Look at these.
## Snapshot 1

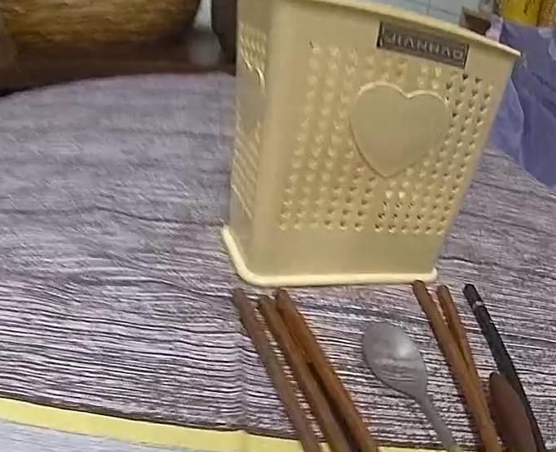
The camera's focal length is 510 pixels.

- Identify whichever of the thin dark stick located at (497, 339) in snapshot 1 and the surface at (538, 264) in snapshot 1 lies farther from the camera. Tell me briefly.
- That would be the surface at (538, 264) in snapshot 1.
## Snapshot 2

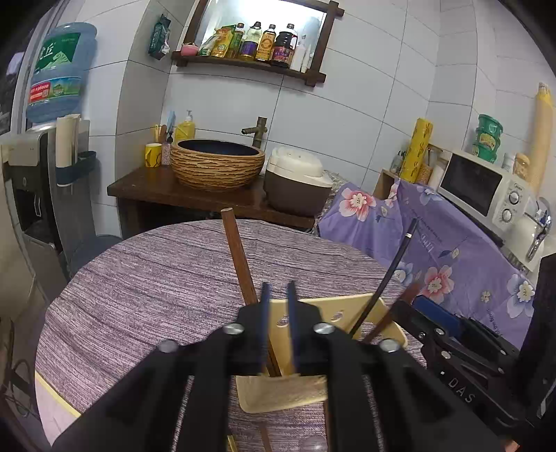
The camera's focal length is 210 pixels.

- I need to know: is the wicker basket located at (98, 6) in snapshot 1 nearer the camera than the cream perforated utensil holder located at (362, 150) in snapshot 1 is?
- No
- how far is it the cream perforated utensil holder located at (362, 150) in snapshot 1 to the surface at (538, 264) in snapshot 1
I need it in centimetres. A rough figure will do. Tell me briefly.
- Roughly 22 cm in a straight line.
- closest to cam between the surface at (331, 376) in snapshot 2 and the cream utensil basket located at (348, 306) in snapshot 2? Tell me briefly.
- I'd say the surface at (331, 376) in snapshot 2.
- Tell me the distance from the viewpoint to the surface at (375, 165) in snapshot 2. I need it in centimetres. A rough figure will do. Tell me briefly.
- Roughly 111 cm from the viewpoint.
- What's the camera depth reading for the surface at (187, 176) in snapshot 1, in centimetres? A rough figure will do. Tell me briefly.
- Somewhere near 38 cm.
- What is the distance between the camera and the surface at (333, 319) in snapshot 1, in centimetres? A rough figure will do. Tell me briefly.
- The depth is 26 cm.
